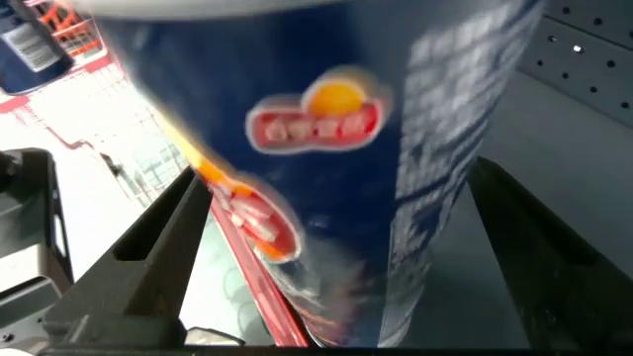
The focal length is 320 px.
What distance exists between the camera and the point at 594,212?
0.219 m

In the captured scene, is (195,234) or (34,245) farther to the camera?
(34,245)

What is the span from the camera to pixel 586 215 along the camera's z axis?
0.218 meters

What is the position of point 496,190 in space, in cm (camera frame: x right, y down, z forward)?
(5.6, 0.4, 10.0)

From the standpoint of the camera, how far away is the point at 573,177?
0.780ft

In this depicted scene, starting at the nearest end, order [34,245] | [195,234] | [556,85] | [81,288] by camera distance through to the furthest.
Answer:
[81,288], [195,234], [556,85], [34,245]

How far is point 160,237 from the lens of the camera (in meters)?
0.084

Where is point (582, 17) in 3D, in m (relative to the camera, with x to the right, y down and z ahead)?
(0.215, -0.129, 0.260)

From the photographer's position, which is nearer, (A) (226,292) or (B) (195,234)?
(B) (195,234)

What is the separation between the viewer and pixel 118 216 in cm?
132.1

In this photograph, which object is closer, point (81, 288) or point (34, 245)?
point (81, 288)

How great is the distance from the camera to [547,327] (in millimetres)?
80

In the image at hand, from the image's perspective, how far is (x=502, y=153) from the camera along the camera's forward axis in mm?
258

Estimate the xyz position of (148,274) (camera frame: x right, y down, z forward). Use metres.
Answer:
(-0.038, 0.022, 0.075)

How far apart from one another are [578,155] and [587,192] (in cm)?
3.5

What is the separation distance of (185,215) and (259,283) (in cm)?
15.2

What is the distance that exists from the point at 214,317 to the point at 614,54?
1210 millimetres

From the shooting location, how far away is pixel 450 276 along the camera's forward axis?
20.1 cm

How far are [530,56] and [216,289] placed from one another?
3.872ft

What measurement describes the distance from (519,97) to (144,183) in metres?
1.336

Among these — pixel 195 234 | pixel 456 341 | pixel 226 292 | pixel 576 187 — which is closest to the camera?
pixel 195 234

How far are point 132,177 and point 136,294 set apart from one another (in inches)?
56.18

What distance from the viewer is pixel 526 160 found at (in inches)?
9.92
